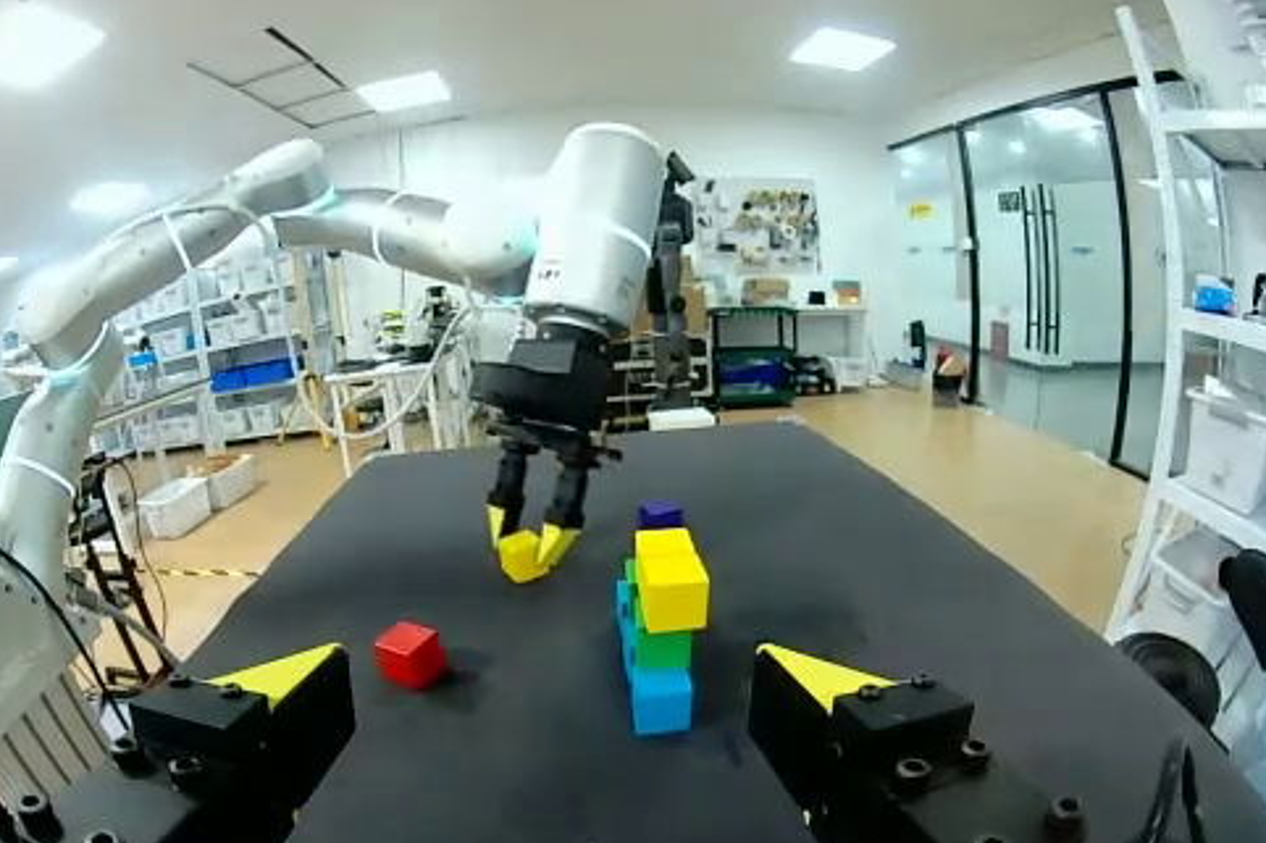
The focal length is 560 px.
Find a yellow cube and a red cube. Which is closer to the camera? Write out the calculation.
Yellow cube: at (673, 584), depth: about 26.1 cm
Red cube: at (411, 655), depth: about 31.6 cm
Compare the depths: 26.1 < 31.6
Closer to the camera: yellow cube
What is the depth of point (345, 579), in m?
0.468
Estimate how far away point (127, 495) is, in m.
2.910
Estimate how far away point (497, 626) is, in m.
0.388
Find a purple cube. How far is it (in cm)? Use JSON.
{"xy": [663, 516], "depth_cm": 48.8}
